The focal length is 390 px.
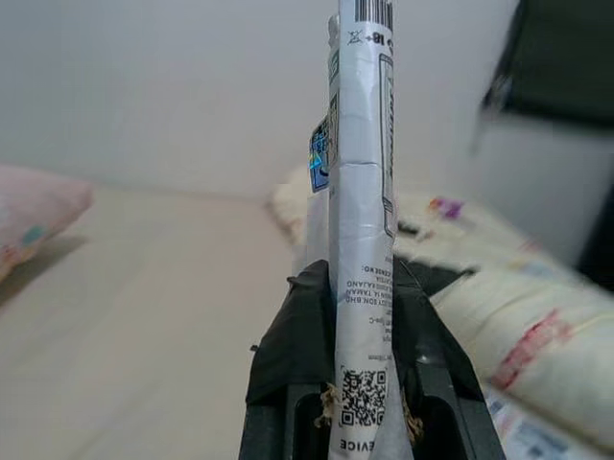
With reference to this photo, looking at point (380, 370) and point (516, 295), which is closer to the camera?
point (380, 370)

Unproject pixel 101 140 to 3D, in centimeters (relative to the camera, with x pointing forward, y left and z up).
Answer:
(85.3, 45.7, 19.4)

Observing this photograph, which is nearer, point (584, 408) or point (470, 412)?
point (470, 412)

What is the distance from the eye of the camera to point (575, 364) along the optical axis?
1.371 ft

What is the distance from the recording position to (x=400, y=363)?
0.235ft

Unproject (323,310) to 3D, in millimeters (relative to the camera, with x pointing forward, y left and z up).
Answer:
(79, -3, -17)

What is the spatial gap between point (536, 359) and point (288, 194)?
1.876ft

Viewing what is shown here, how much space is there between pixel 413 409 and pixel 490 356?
1.505 ft

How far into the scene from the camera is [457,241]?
82.6 centimetres

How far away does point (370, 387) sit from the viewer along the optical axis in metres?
0.07

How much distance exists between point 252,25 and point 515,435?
857 mm

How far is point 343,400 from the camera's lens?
0.227 ft

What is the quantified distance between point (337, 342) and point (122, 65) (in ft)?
3.04

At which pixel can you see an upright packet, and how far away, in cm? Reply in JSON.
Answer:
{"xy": [360, 193], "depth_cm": 8.2}

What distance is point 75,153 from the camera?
85.2 cm

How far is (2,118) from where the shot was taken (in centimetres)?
81.2

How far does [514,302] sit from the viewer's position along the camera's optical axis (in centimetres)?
47.8

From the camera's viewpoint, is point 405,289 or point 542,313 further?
point 542,313
